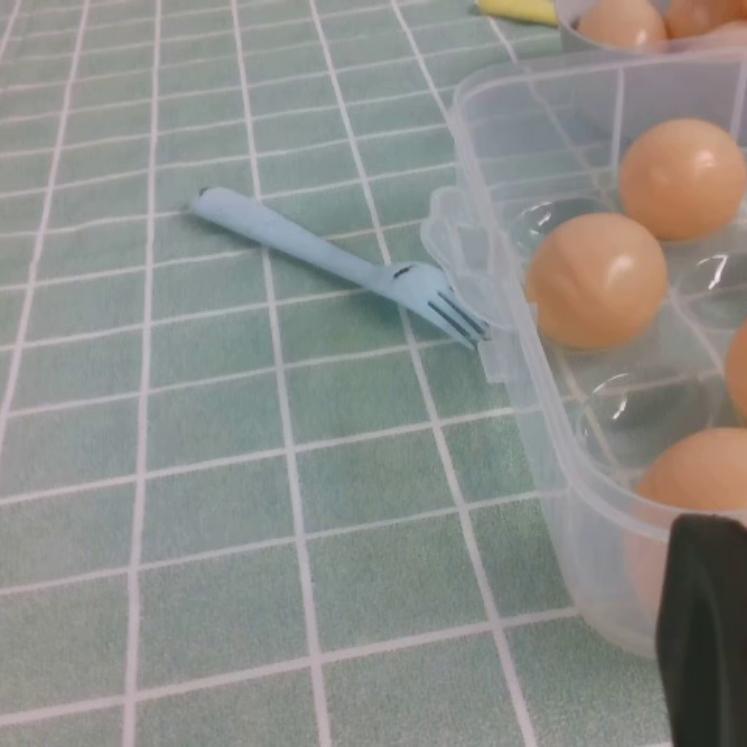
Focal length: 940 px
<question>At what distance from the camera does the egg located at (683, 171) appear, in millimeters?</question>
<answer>about 329 mm</answer>
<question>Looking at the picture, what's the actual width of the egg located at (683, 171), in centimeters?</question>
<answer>about 4.4 cm</answer>
